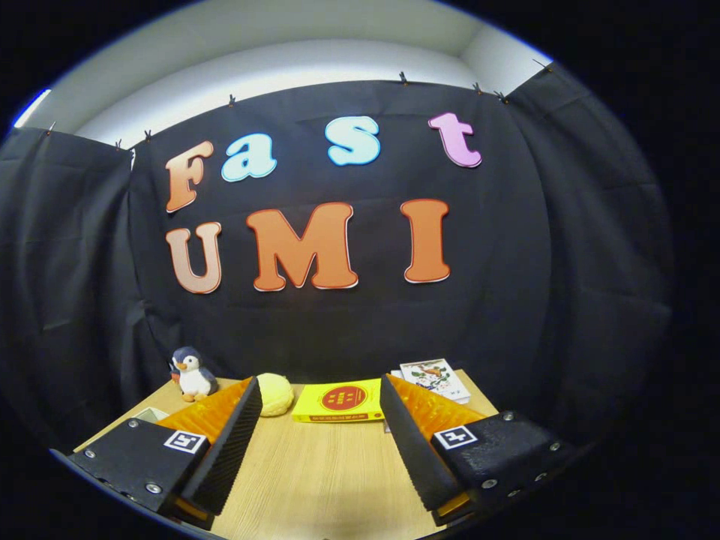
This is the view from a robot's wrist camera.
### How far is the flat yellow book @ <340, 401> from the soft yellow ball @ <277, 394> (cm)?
17.6

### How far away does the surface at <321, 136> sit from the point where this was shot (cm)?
75.9

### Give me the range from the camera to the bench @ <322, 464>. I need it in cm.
38.0

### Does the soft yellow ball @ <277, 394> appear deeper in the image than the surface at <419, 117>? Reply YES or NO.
NO

